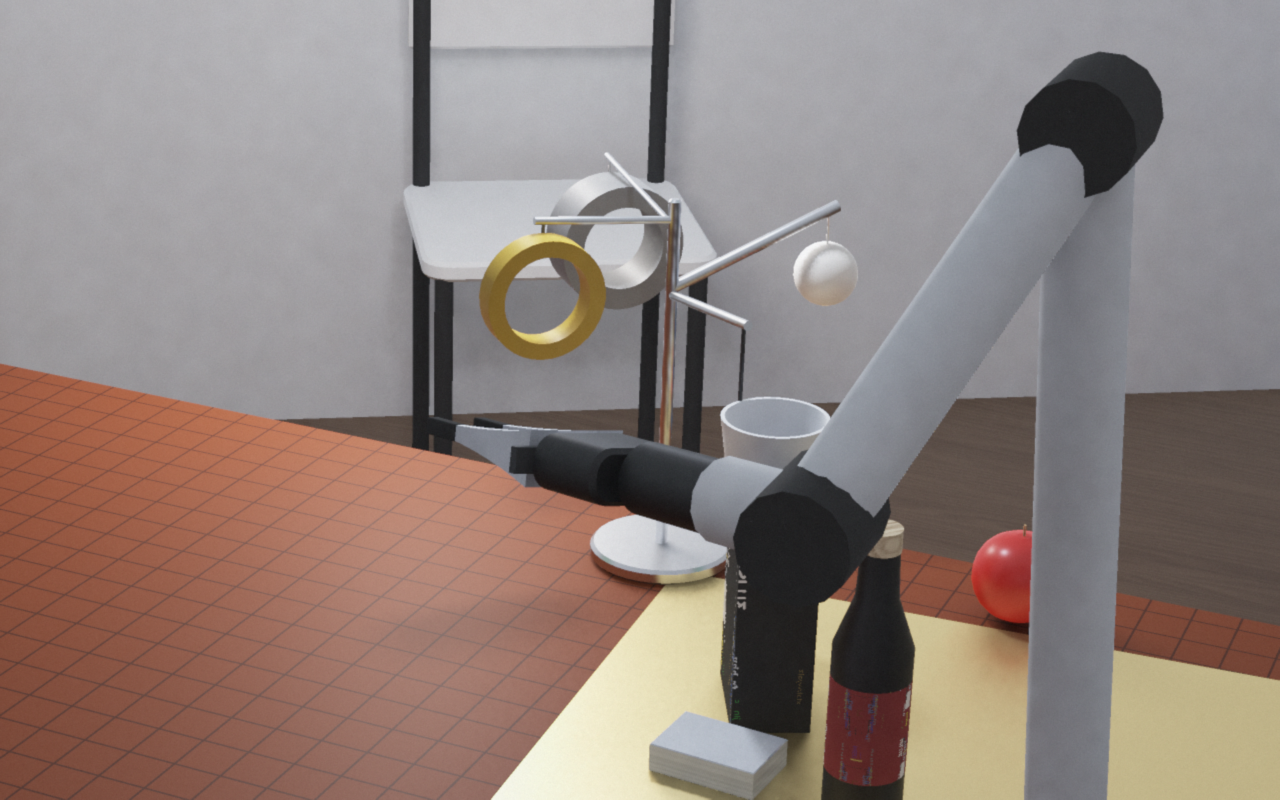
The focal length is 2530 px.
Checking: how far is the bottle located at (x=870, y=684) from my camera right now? 1.79 m
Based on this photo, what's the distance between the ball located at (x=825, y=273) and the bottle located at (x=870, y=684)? 0.52 m
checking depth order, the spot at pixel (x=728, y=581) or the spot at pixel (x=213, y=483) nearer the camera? The spot at pixel (x=728, y=581)
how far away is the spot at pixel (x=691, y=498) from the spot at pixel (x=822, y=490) 0.10 m
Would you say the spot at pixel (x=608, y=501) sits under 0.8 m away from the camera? Nope
